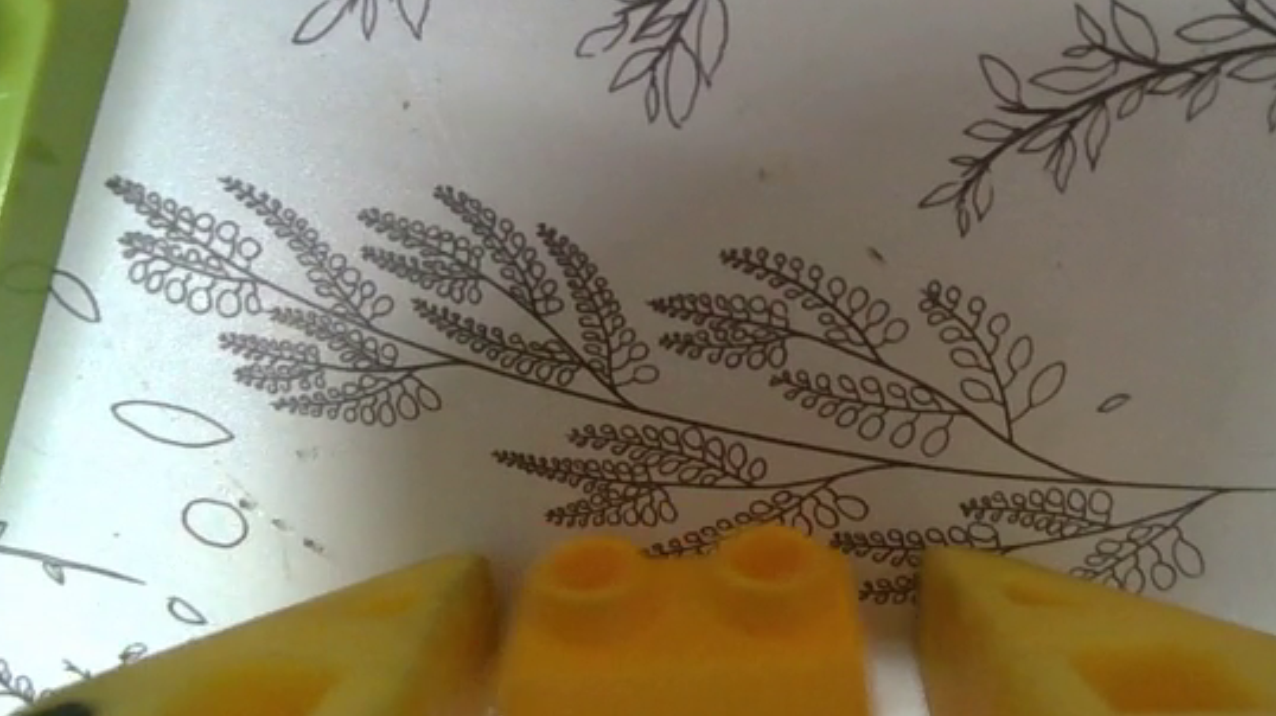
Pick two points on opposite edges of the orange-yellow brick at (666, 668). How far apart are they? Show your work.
Real span ≈ 3.0 cm
Edge pixels: (499, 668), (866, 668)
Apparent span = 866 − 499 = 367 px
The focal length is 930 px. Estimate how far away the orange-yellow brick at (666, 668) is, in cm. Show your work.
Distance = focal length × real span ÷ apparent span = 930 × 3.0 ÷ 367 = 7.6 cm
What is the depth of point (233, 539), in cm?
9.2
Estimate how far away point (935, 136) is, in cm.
7.9
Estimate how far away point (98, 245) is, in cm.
8.3
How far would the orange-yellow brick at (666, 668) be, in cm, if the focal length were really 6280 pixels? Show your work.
Distance = focal length × real span ÷ apparent span = 6280 × 3.0 ÷ 367 = 51.3 cm
